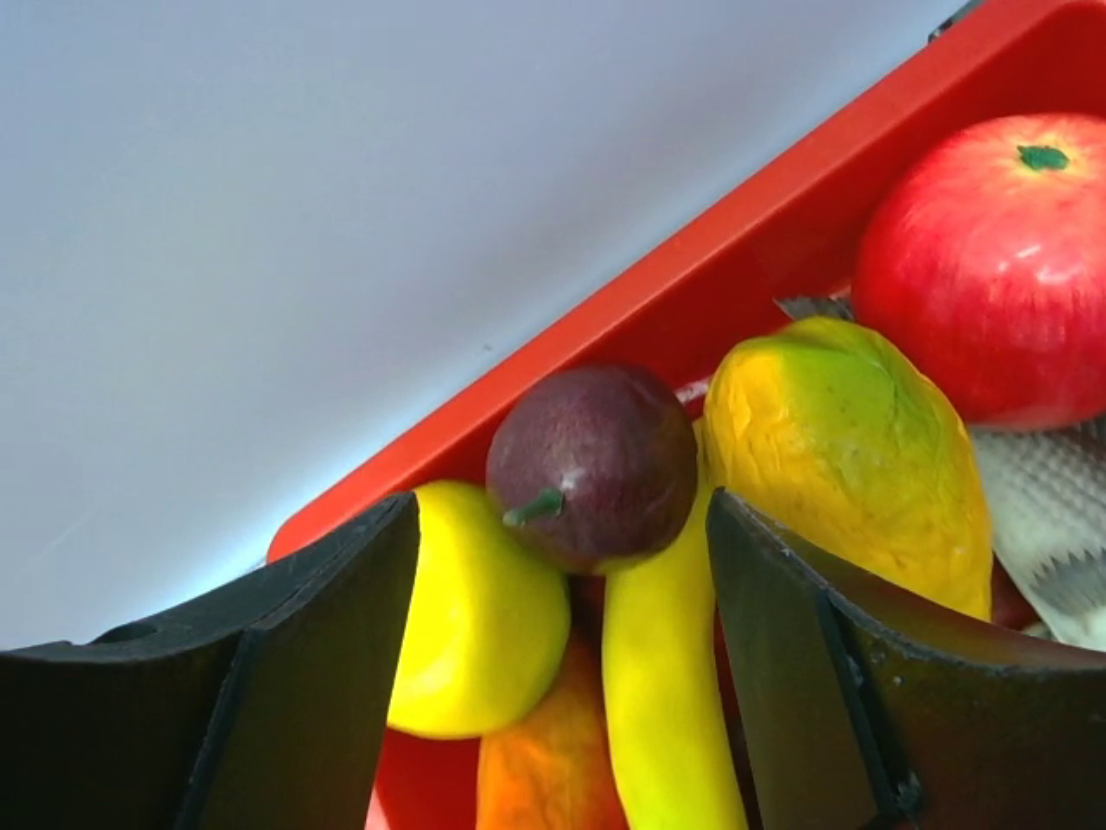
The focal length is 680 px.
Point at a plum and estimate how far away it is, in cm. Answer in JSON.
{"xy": [591, 464], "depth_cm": 15.8}
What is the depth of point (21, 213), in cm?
14.4
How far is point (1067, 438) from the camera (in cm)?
18.9
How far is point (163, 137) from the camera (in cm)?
14.6
